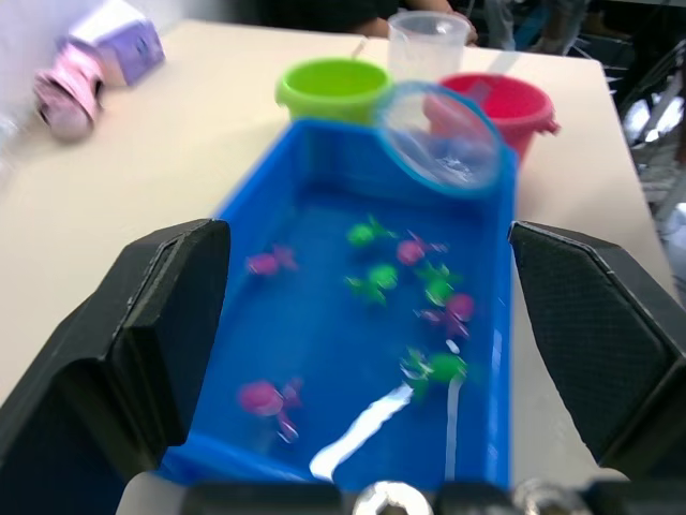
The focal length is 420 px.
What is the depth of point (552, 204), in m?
0.403
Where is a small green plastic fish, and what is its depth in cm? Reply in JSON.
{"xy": [382, 278], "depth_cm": 30.5}
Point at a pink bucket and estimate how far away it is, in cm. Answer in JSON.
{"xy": [506, 101], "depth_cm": 40.1}
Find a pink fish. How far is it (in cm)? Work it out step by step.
Pixel: (265, 263)
Edge pixels: (248, 266), (293, 255)
Apparent size = sqrt((293 - 248)**2 + (266 - 255)**2) = 46 px
Real size ~ 3.7 cm
Distance = focal length * real size / apparent size = 420 * 3.7 / 46 = 33.8 cm
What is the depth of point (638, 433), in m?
0.062
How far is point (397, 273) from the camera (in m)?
0.315
